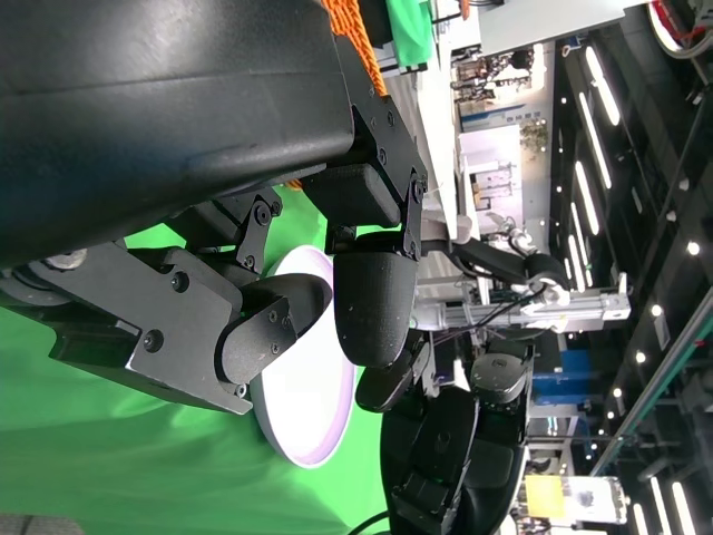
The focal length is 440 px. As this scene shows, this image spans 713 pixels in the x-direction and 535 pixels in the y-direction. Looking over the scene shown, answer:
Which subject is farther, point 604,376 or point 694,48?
point 604,376

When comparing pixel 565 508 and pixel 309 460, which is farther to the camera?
pixel 565 508

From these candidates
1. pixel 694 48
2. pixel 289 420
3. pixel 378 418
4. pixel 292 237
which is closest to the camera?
pixel 289 420

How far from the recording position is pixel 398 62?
953 millimetres

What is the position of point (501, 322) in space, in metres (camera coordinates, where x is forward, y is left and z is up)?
(2.807, -0.889, -0.348)

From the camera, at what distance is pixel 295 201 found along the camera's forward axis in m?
0.446

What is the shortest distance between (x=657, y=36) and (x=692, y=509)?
528.6 cm

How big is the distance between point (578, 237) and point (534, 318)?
3.825 meters

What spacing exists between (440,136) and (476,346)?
2222 mm

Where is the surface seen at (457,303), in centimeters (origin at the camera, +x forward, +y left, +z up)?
(309.9, -66.4, -24.9)

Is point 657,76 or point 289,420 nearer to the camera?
point 289,420

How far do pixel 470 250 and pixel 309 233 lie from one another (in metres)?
1.597

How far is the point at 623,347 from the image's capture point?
5808 mm

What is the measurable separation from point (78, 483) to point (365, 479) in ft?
1.208

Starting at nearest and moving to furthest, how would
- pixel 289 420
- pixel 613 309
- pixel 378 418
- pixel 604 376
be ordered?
pixel 289 420 → pixel 378 418 → pixel 613 309 → pixel 604 376

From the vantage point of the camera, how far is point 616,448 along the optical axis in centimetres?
581.0

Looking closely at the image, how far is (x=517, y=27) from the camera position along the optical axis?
46.05 inches

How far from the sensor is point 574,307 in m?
2.541

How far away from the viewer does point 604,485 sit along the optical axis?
1.322 m

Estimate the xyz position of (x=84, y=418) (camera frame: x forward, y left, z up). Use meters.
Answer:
(0.231, 0.149, -0.080)

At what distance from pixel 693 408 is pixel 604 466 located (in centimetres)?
150.4

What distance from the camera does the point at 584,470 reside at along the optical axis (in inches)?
237.05

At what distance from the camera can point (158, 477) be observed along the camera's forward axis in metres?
0.304
